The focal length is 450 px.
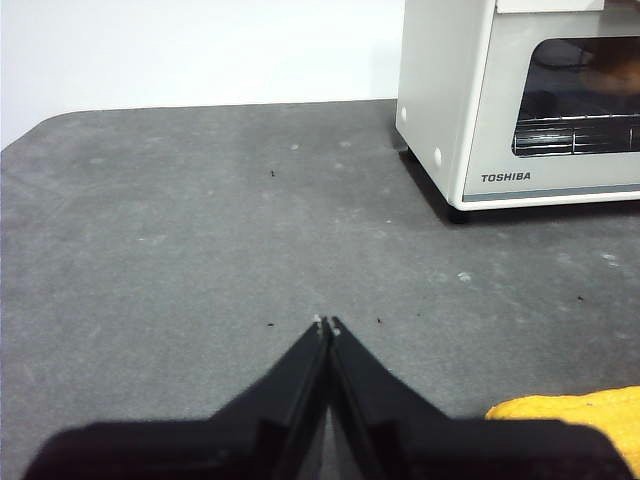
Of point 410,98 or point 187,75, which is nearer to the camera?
point 410,98

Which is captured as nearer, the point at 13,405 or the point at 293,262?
the point at 13,405

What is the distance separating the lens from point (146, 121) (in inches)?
26.34

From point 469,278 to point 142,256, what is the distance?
26.2 cm

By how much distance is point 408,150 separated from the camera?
552 millimetres

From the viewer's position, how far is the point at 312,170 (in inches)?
20.35

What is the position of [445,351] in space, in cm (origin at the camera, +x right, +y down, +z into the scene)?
(7.4, 6.9, 28.4)

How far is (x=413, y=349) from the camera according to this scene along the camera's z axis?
0.937 feet

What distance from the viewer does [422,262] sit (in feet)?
1.19

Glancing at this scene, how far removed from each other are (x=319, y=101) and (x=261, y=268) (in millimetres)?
463

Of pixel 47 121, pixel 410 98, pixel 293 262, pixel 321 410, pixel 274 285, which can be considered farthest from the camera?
pixel 47 121

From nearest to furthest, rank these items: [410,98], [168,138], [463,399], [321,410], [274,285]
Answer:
[321,410] < [463,399] < [274,285] < [410,98] < [168,138]

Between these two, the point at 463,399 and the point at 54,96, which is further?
the point at 54,96

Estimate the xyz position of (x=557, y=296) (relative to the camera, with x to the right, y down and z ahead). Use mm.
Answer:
(165, 40, 327)

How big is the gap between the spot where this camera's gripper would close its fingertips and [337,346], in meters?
0.02

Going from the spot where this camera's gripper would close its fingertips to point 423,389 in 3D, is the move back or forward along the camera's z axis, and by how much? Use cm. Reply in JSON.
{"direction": "forward", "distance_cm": 13.7}

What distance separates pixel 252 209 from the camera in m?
0.44

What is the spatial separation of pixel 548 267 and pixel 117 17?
2.142 feet

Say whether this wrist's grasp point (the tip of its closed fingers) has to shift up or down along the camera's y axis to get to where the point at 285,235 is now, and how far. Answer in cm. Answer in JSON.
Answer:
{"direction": "up", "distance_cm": 3.4}

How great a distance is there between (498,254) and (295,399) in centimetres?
32.3

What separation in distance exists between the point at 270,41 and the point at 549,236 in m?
0.51

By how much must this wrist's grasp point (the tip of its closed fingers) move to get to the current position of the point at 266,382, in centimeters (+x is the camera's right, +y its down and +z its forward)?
(-1.3, -0.1, -3.2)

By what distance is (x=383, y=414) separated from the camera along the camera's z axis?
0.08 m

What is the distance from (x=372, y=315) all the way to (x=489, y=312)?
81 mm

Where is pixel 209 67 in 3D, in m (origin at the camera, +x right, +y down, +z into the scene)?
(-0.181, -0.266, 0.701)

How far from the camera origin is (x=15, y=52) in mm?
658

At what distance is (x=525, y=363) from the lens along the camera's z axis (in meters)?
0.28
